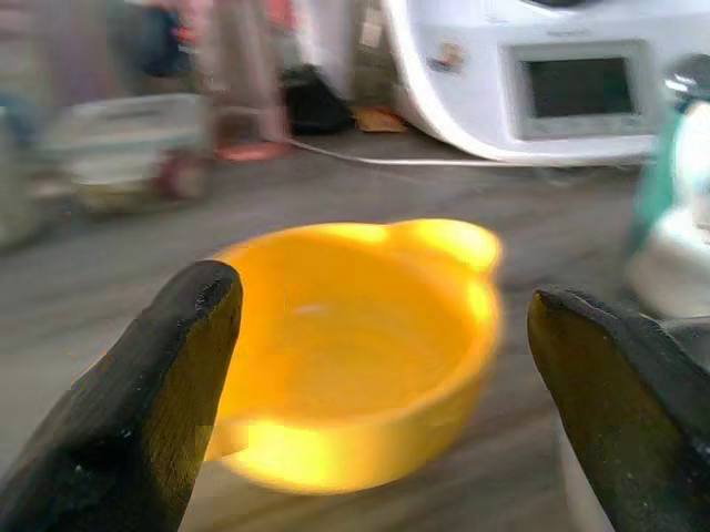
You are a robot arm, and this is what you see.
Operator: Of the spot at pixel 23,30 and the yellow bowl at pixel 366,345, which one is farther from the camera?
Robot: the spot at pixel 23,30
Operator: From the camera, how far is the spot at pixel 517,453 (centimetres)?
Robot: roughly 15.8 cm
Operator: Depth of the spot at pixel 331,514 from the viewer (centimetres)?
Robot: roughly 14.4 cm
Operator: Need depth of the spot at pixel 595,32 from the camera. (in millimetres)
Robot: roughly 375 mm
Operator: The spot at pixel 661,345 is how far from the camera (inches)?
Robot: roughly 2.7 in
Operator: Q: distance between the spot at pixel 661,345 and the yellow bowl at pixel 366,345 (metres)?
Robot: roughly 0.131 m
